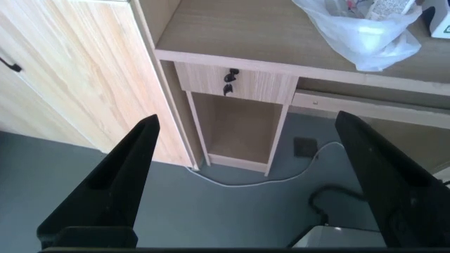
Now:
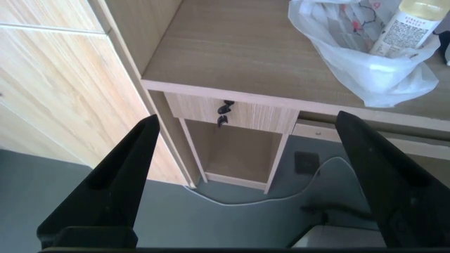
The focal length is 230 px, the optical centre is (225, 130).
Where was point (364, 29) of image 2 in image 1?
[358, 7]
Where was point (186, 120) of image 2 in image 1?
[193, 93]
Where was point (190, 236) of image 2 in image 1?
[194, 214]
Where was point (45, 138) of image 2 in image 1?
[57, 117]
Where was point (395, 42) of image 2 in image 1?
[383, 11]
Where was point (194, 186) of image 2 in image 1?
[197, 168]
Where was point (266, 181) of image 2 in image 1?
[266, 162]
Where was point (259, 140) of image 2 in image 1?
[260, 124]
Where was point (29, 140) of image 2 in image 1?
[42, 121]
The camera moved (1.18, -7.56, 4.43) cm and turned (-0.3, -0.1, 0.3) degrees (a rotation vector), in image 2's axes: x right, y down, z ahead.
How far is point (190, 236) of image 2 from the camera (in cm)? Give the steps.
In image 1: (194, 214)
Lens distortion: small
With the camera's turn undone = (194, 214) rotated by (0.3, 0.1, -0.3) degrees = (195, 213)
Shift in y = 213 − 236 = -23 px
Pixels from centre = 213 − 130 = 83 px
Depth = (focal length × move down − pixels from centre × move ahead) ÷ shift = (230 × (-7.56) − 83 × 4.43) ÷ (-23) = (-1738.8 − 367.69) ÷ (-23) = -2106.49 ÷ (-23) = 91.6 cm
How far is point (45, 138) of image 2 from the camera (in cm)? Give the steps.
In image 1: (57, 117)
Lens distortion: small
With the camera's turn undone = (57, 117) rotated by (0.3, 0.1, -0.3) degrees = (57, 117)
Shift in y = 117 − 138 = -21 px
Pixels from centre = 117 − 130 = -13 px
Depth = (focal length × move down − pixels from centre × move ahead) ÷ shift = (230 × (-7.56) − (-13) × 4.43) ÷ (-21) = (-1738.8 − (-57.59)) ÷ (-21) = -1681.21 ÷ (-21) = 80.1 cm
